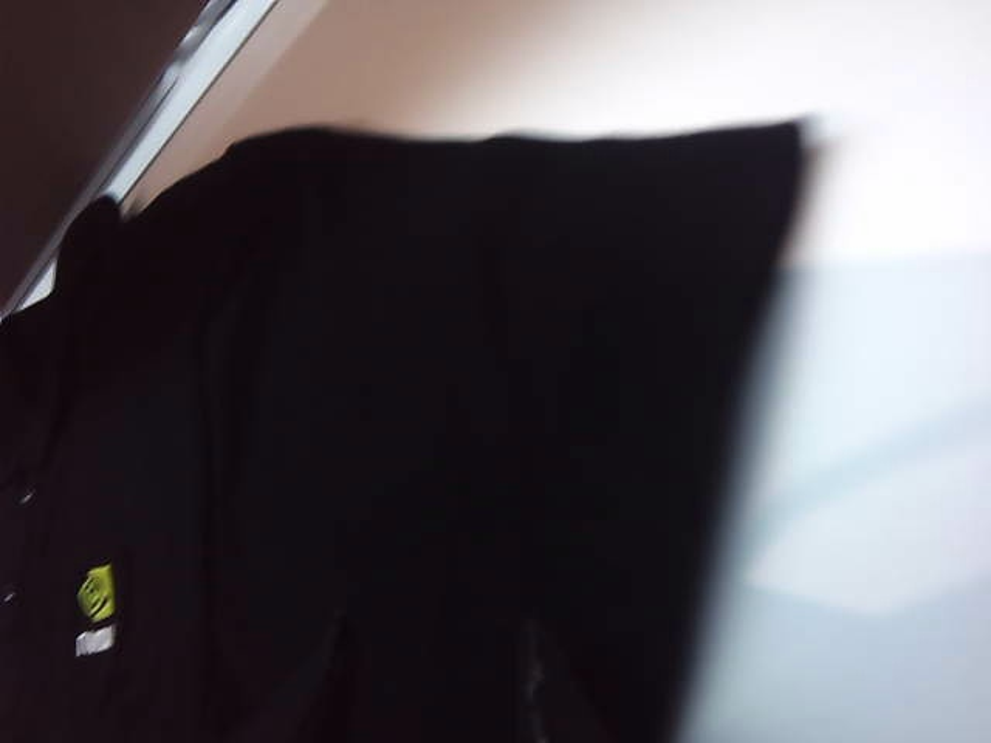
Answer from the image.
Is the dark fabric at pixel 380,401 left or right of the gripper, and by how much? In inches, please.
0.8 inches left to line up with the dark fabric at pixel 380,401.
what depth is the dark fabric at pixel 380,401 at
In inches, please.
Somewhere near 6.4 inches.
